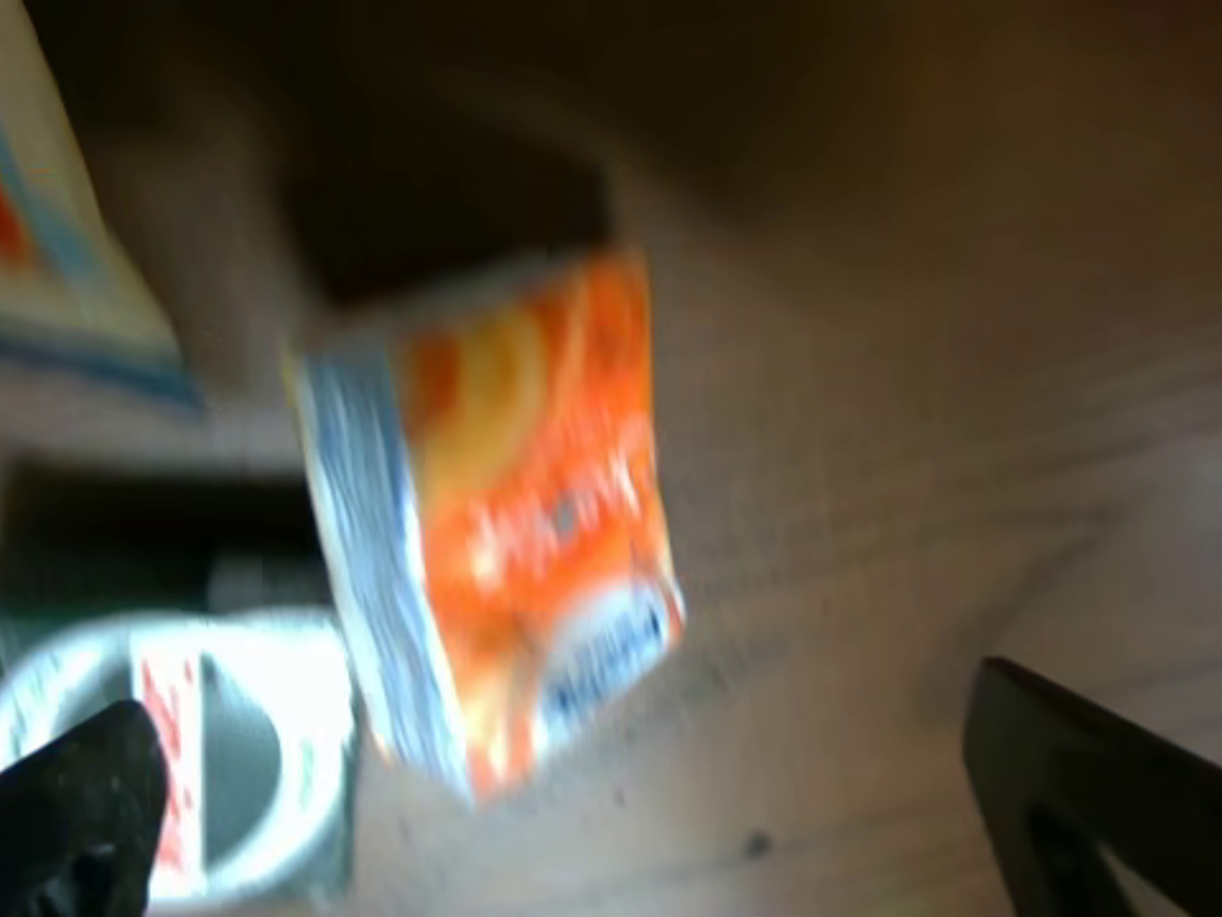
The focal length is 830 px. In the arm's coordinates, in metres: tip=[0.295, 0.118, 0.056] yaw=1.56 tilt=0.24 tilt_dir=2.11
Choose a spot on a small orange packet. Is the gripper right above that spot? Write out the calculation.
Small orange packet: pixel (495, 510)
Spot straight below the gripper: (501, 634)
Gap right in the image ~ 0.000 m
Gap up in the image ~ 0.020 m
Image right, in the arm's axes = (cos(yaw), sin(yaw)) = (cos(1.56), sin(1.56)) = (0.011, 1.000)
Image up, in the arm's axes = (-sin(yaw), cos(yaw)) = (-1.000, 0.011)
Move = gap right * image right + gap up * image up = 0.000 * (0.011, 1.000) + 0.020 * (-1.000, 0.011) = (-0.020, 0.000) m
Target = tip + move = (0.295, 0.118) + (-0.020, 0.000) = (0.275, 0.118) m
Length of the move = sqrt((-0.020)**2 + 0.000**2) = 0.02000 m
Lined up (within 0.02 m)? 0.02000 >= 0.02, so no
